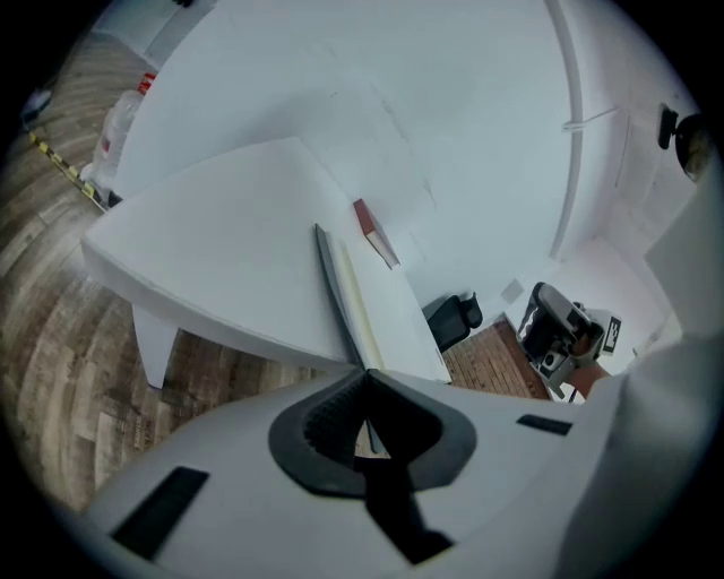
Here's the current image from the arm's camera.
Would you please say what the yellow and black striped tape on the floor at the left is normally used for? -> Marking boundaries or hazards
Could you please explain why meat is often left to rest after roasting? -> Resting lets the juices settle back through the meat, so it stays moist when carved.
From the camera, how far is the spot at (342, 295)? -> 155mm
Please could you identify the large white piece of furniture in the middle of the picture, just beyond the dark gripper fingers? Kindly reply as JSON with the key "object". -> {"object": "table"}
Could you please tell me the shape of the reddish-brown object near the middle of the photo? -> Rectangular and flat
